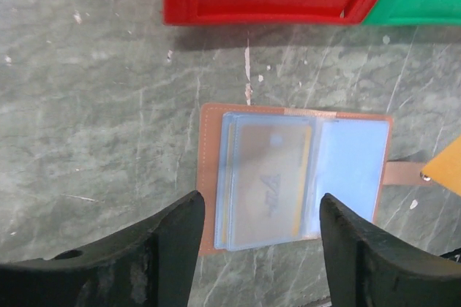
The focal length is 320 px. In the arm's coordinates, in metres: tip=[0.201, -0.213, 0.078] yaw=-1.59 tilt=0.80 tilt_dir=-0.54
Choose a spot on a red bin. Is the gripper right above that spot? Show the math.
Red bin: pixel (197, 4)
Spot straight below the gripper: (216, 166)
Error right in the image ≈ -0.018 m
Error up in the image ≈ 0.090 m
Image right, in the arm's axes = (cos(yaw), sin(yaw)) = (cos(-1.59), sin(-1.59)) = (-0.019, -1.000)
Image up, in the arm's axes = (-sin(yaw), cos(yaw)) = (1.000, -0.019)
Move = error right × image right + error up × image up = -0.018 × (-0.019, -1.000) + 0.090 × (1.000, -0.019) = (0.090, 0.016) m
Goal = tip + move = (0.201, -0.213) + (0.090, 0.016) = (0.291, -0.197) m
Length of the move = √(0.090² + 0.016²) = 0.091 m
Lined up (within 0.02 m)? 0.091 ≥ 0.02, so no
